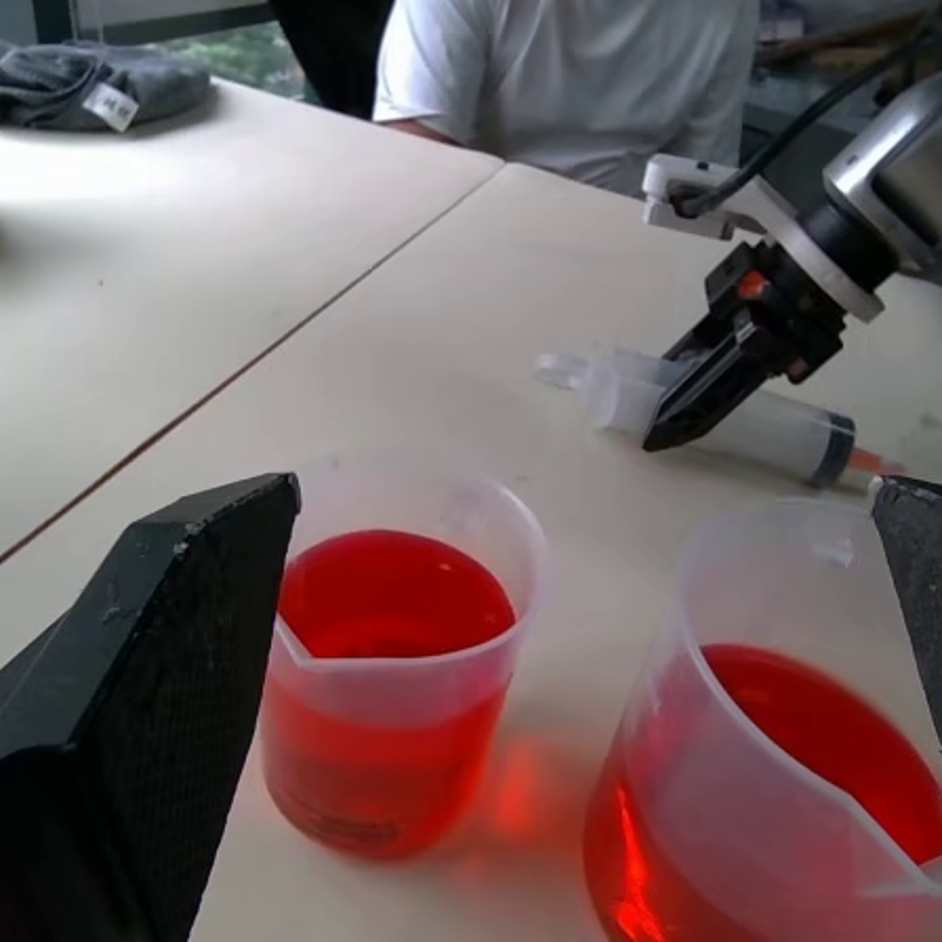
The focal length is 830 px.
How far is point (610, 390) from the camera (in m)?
0.403
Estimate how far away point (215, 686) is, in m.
0.075
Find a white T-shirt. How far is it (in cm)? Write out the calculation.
Position in the image: (541, 59)
Opposite edges: (379, 64), (749, 64)
Size in the image = 749 - 379 = 370 px
Actual size ~ 46.3 cm
Distance = focal length * actual size / size in the image = 830 * 46.3 / 370 = 103.9 cm
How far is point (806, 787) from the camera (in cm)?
16.0
